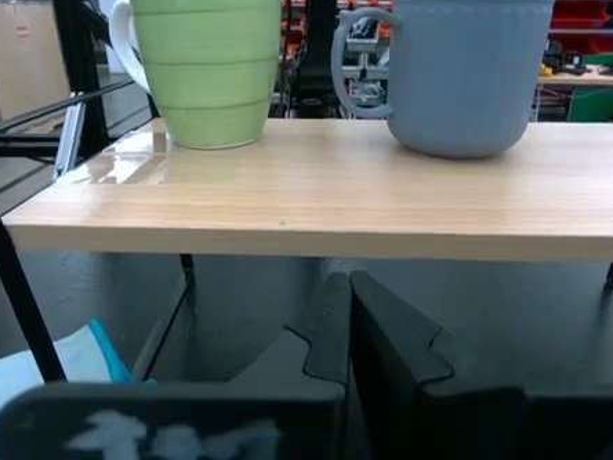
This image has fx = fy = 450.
**Question:** Would the grey-blue mug at x=468, y=24 have to shift right in the image to move horizontally toward the handle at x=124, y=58? Format: JSON
**Answer:** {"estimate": "no"}

**Question:** A curtain drawn sideways across the camera's view hides the handle sooner than the grey-blue mug at x=468, y=24. Was it drawn from the right or left? Format: JSON
**Answer:** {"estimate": "left"}

**Question:** Mirror this picture across its horizontal midline: is the green mug at x=205, y=6 now left or right of centre? Format: JSON
**Answer:** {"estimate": "left"}

